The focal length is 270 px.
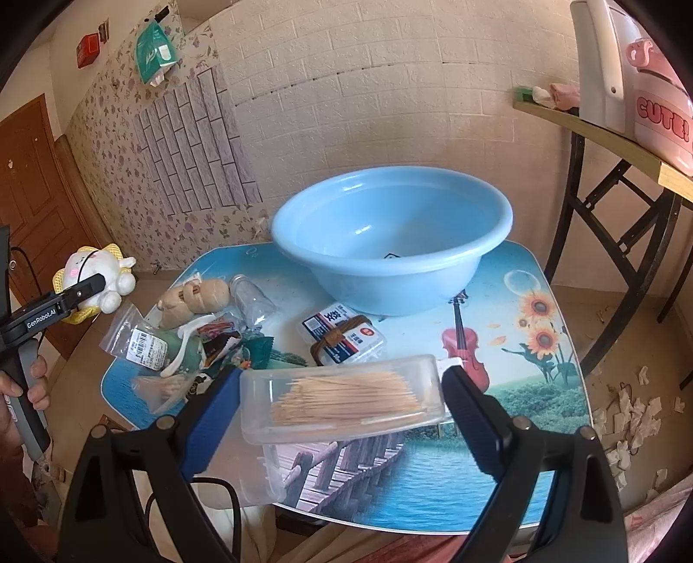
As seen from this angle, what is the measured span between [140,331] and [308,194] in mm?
275

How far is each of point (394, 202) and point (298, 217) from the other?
0.147 m

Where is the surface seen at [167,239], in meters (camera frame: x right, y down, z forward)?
(-1.044, -0.310, 1.296)

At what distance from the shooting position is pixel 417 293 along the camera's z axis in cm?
22.5

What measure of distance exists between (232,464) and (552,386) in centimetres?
26.1

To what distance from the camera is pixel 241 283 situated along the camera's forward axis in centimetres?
30.8

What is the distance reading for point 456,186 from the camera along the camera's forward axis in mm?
308

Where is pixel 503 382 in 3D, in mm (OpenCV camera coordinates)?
(135, 76, 186)

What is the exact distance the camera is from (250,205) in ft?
3.250

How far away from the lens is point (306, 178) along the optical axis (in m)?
0.844

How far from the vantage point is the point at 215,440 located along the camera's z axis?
74mm

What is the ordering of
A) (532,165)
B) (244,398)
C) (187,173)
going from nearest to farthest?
(244,398) < (532,165) < (187,173)

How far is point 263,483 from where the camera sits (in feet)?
0.439

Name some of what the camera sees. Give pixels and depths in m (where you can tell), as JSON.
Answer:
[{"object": "basin", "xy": [392, 256]}, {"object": "banded packet", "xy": [348, 338], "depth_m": 0.218}]

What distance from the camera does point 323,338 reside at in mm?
217

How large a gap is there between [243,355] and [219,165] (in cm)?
93.8

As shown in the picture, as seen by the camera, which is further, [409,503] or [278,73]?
[278,73]

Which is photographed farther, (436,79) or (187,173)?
(187,173)
